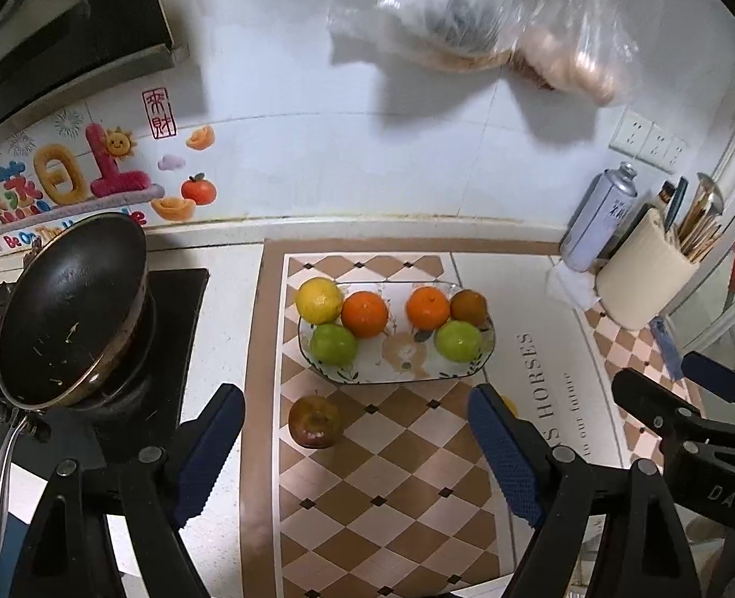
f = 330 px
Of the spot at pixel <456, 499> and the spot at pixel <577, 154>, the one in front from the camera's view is the spot at pixel <456, 499>.
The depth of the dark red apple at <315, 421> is 13.0 in.
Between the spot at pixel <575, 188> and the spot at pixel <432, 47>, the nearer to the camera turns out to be the spot at pixel <432, 47>.
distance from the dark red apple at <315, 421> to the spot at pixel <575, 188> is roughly 23.4 in
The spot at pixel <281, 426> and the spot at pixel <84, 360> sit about 12.0 in from each other.
